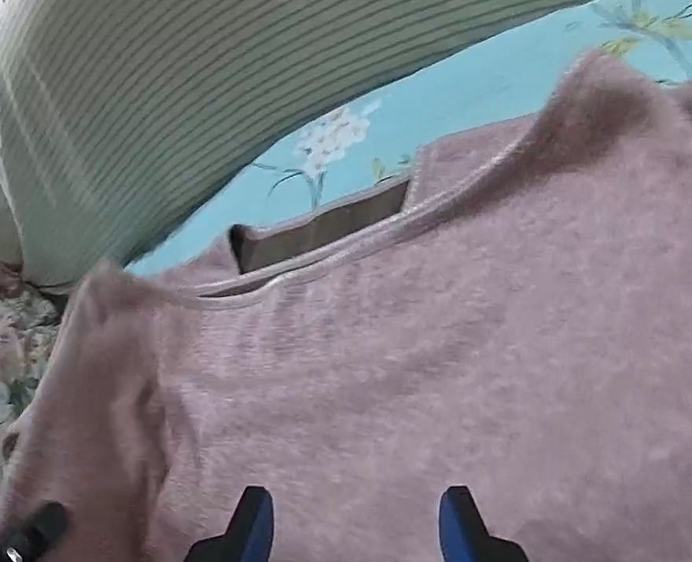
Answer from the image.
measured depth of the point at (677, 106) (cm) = 15.5
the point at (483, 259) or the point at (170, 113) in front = point at (483, 259)
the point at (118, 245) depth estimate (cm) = 57.5
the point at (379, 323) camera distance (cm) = 23.8
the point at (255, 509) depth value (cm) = 9.8
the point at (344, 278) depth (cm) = 27.2
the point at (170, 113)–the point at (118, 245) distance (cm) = 22.2
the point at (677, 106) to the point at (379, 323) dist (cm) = 17.4
